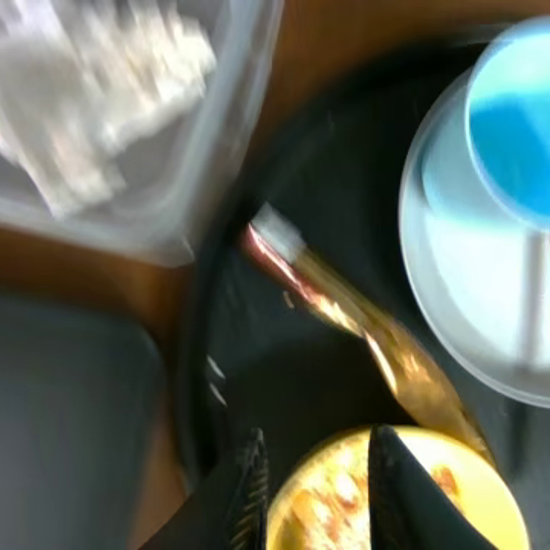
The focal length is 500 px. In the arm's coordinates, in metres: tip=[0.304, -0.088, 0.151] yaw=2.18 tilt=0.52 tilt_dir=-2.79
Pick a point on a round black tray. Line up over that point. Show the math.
Round black tray: pixel (278, 375)
Spot straight below the gripper: (274, 357)
Error right in the image ≈ 0.002 m
Error up in the image ≈ -0.009 m
Image right, in the arm's axes = (cos(yaw), sin(yaw)) = (cos(2.18), sin(2.18)) = (-0.572, 0.820)
Image up, in the arm's axes = (-sin(yaw), cos(yaw)) = (-0.820, -0.572)
Move = error right × image right + error up × image up = 0.002 × (-0.572, 0.820) + (-0.009) × (-0.820, -0.572) = (0.006, 0.007) m
Target = tip + move = (0.304, -0.088) + (0.006, 0.007) = (0.310, -0.081) m
Distance to move = √(0.006² + 0.007²) = 0.009 m
Already lined up (within 0.02 m)? 0.009 < 0.02, so yes
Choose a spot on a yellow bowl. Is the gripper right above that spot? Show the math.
Yellow bowl: pixel (485, 503)
Spot straight below the gripper: (274, 357)
Error right in the image ≈ 0.095 m
Error up in the image ≈ -0.063 m
Image right, in the arm's axes = (cos(yaw), sin(yaw)) = (cos(2.18), sin(2.18)) = (-0.572, 0.820)
Image up, in the arm's axes = (-sin(yaw), cos(yaw)) = (-0.820, -0.572)
Move = error right × image right + error up × image up = 0.095 × (-0.572, 0.820) + (-0.063) × (-0.820, -0.572) = (-0.003, 0.114) m
Target = tip + move = (0.304, -0.088) + (-0.003, 0.114) = (0.301, 0.026) m
Distance to move = √((-0.003)² + 0.114²) = 0.114 m
Lined up (within 0.02 m)? 0.114 ≥ 0.02, so no
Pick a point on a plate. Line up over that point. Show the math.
Plate: pixel (478, 269)
Spot straight below the gripper: (274, 357)
Error right in the image ≈ 0.109 m
Error up in the image ≈ 0.047 m
Image right, in the arm's axes = (cos(yaw), sin(yaw)) = (cos(2.18), sin(2.18)) = (-0.572, 0.820)
Image up, in the arm's axes = (-sin(yaw), cos(yaw)) = (-0.820, -0.572)
Move = error right × image right + error up × image up = 0.109 × (-0.572, 0.820) + 0.047 × (-0.820, -0.572) = (-0.101, 0.062) m
Target = tip + move = (0.304, -0.088) + (-0.101, 0.062) = (0.203, -0.026) m
Distance to move = √((-0.101)² + 0.062²) = 0.119 m
Already lined up (within 0.02 m)? 0.119 ≥ 0.02, so no
